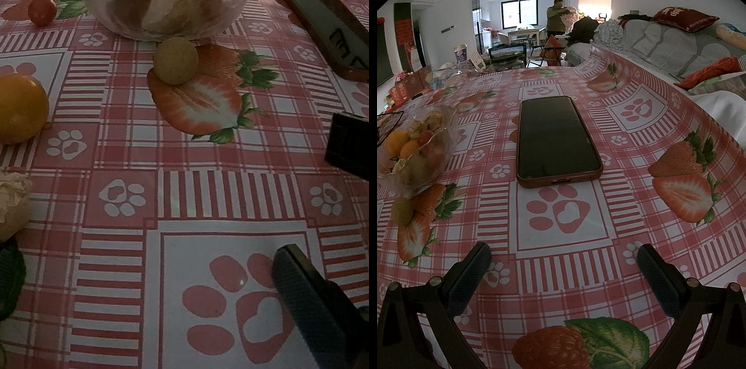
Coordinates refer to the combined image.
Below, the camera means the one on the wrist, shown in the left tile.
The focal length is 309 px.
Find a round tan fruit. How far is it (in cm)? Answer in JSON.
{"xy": [175, 61], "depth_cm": 15.4}
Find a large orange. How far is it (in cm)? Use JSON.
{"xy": [13, 108], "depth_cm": 12.3}
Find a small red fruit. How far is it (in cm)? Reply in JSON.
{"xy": [42, 11], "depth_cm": 20.0}
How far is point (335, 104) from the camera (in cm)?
16.4
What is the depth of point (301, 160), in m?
0.138
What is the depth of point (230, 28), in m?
0.208
